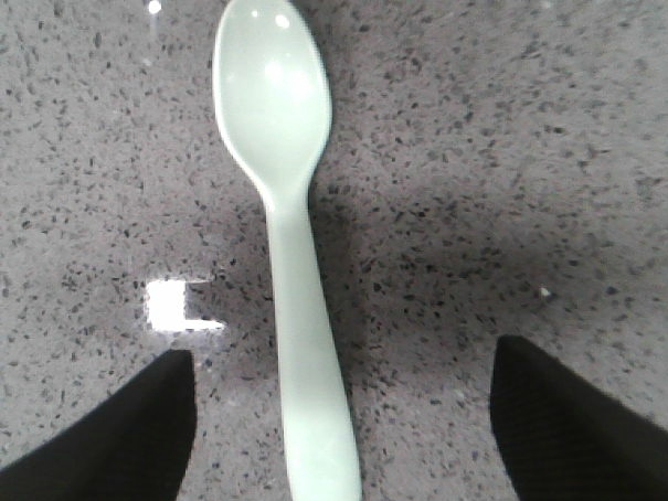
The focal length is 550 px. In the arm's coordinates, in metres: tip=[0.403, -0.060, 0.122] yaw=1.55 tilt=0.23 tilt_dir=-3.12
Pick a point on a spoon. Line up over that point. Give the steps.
Spoon: at (271, 87)
Where the gripper would land: (340, 314)
Error right in the picture ≈ -0.020 m
Error up in the picture ≈ 0.068 m
Picture right, in the arm's axes = (cos(yaw), sin(yaw)) = (cos(1.55), sin(1.55)) = (0.021, 1.000)
Picture up, in the arm's axes = (-sin(yaw), cos(yaw)) = (-1.000, 0.021)
Move = error right * picture right + error up * picture up = -0.020 * (0.021, 1.000) + 0.068 * (-1.000, 0.021) = (-0.068, -0.019) m
Goal = tip + move = (0.403, -0.060) + (-0.068, -0.019) = (0.335, -0.079) m
Distance to move = sqrt((-0.068)^2 + (-0.019)^2) = 0.071 m
Already lined up (within 0.02 m)? 0.071 >= 0.02, so no
